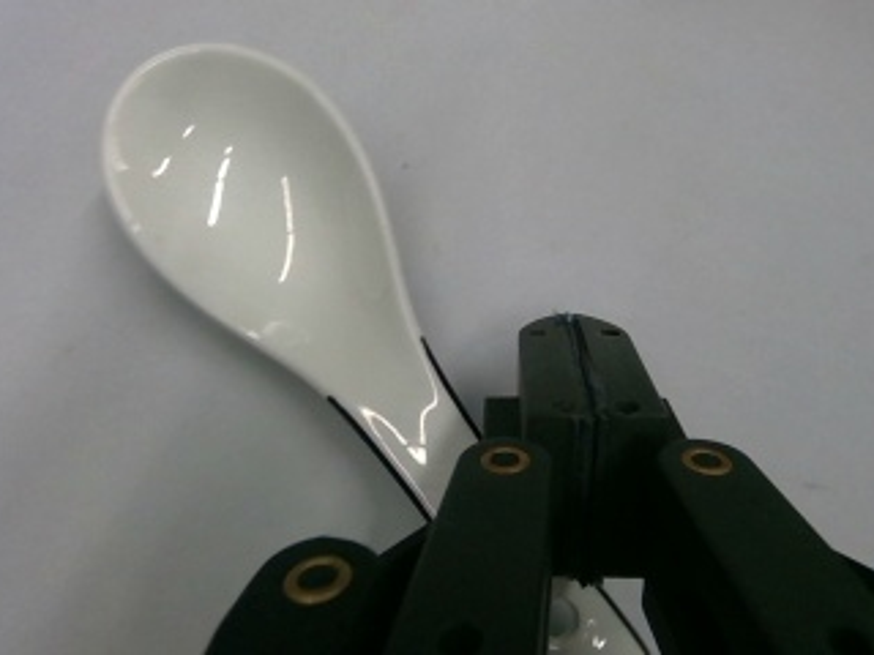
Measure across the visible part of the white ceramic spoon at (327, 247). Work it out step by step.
Physical span: about 3.2 cm
Edge pixels: (241, 334), (378, 197)
Apparent span = sqrt((378 - 241)^2 + (334 - 197)^2) = 194 px
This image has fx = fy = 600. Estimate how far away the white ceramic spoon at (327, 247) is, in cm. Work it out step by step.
Distance from the camera = focal length * physical span / apparent span = 600 * 3.2 / 194 = 9.9 cm
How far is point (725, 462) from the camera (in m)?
0.07
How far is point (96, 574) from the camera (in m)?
0.09
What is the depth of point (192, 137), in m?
0.09
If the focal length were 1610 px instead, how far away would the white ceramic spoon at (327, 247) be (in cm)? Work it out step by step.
Distance from the camera = focal length * physical span / apparent span = 1610 * 3.2 / 194 = 26.6 cm
